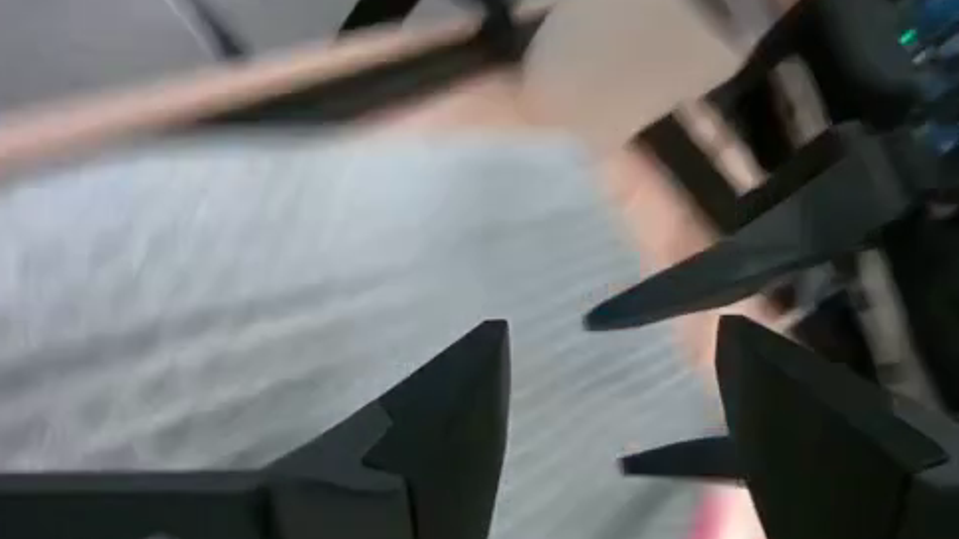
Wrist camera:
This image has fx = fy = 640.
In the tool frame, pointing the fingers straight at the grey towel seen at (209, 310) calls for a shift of 13.3 cm left and 4.8 cm down.
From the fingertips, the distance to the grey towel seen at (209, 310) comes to 17.9 cm.
